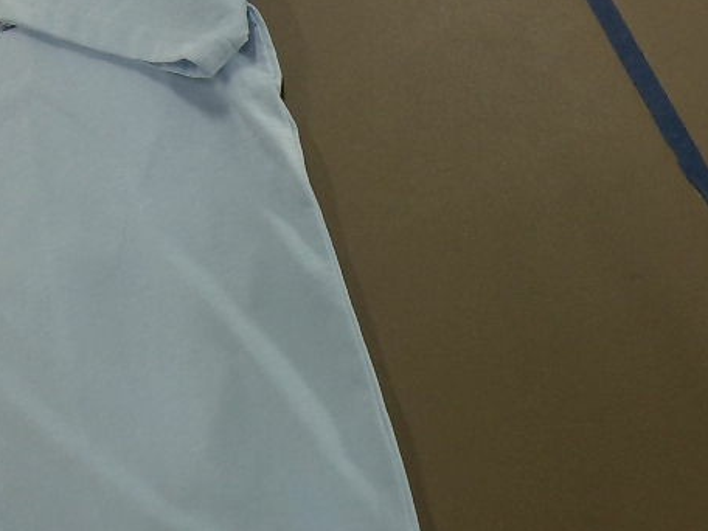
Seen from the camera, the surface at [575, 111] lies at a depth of 317 mm.
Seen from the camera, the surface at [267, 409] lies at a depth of 318 mm.
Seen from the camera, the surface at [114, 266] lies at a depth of 360 mm.
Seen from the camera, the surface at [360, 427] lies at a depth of 305 mm.
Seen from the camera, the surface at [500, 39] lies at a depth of 337 mm.
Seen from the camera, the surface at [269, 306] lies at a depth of 332 mm.
